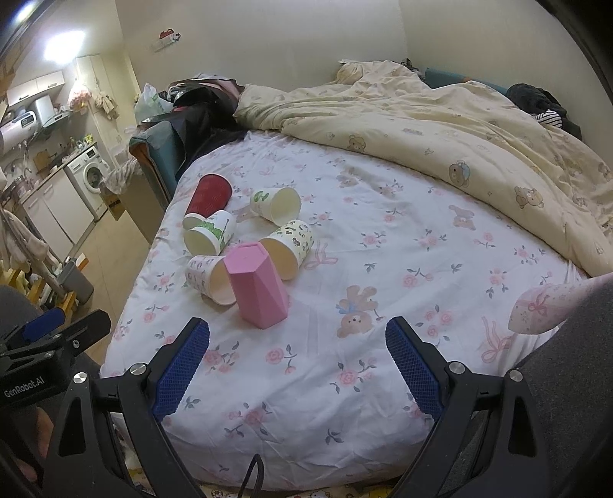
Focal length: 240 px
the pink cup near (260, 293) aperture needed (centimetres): 5
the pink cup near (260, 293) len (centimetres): 11
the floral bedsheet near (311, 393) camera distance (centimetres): 21
